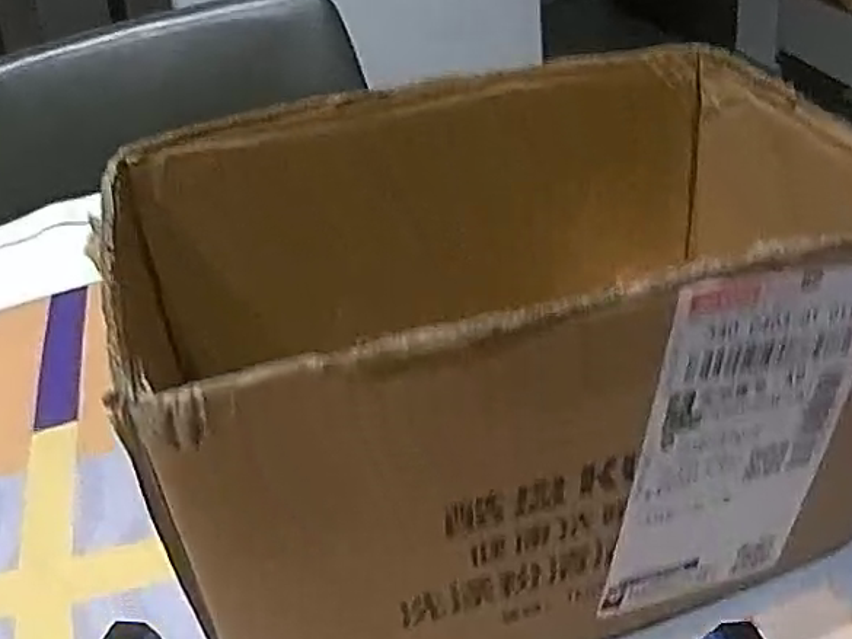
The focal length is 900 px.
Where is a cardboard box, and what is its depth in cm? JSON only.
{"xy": [526, 382], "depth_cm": 20.9}
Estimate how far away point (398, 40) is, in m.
1.38
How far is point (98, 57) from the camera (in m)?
0.63
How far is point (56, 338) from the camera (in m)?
0.49
